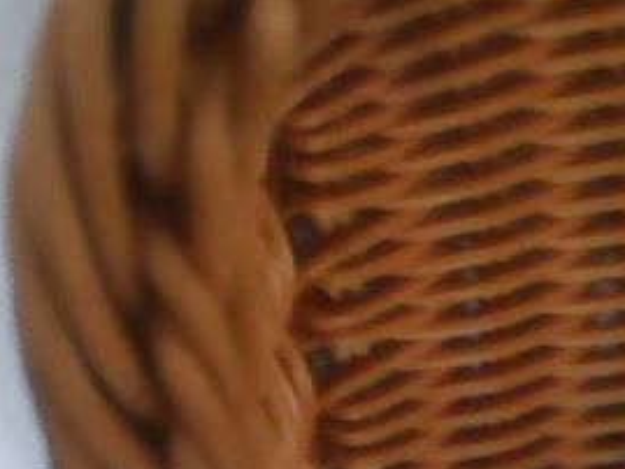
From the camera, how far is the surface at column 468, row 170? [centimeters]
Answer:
18.5
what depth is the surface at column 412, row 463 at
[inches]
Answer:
7.9
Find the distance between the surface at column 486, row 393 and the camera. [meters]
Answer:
0.198
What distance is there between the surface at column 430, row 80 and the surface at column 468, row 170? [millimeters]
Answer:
16
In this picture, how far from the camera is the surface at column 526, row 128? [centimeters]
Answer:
18.4
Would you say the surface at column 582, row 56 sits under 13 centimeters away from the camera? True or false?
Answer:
False
